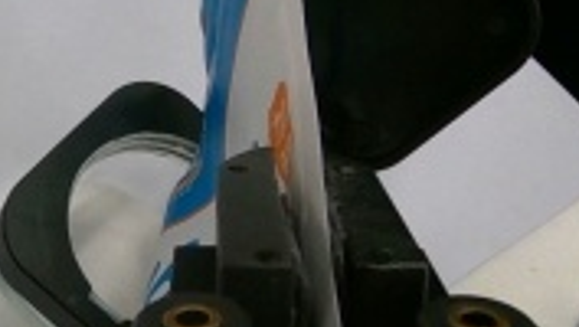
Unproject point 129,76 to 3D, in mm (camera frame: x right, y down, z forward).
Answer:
(-69, -37, 301)

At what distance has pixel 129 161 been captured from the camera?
281 mm

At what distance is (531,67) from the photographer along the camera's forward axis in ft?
1.525

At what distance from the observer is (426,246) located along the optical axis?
0.352 m

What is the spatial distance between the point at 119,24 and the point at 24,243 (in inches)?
6.57

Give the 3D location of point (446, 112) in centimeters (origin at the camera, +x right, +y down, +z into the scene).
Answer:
(4.1, -1.3, 19.7)

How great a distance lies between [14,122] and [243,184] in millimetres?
188

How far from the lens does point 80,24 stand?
300mm

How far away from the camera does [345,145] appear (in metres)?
0.211

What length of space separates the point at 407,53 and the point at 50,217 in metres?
0.102

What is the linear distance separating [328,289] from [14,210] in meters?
0.107

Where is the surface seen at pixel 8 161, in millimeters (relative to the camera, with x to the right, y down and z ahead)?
(-105, -1, 256)

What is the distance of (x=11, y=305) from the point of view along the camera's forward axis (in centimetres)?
18.5

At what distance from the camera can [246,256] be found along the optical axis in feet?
0.278

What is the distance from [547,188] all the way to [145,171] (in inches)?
9.73

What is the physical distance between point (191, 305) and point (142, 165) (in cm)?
21.2

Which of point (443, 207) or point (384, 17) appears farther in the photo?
point (443, 207)

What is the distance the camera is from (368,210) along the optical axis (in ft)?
0.326

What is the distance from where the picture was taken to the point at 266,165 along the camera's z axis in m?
0.116
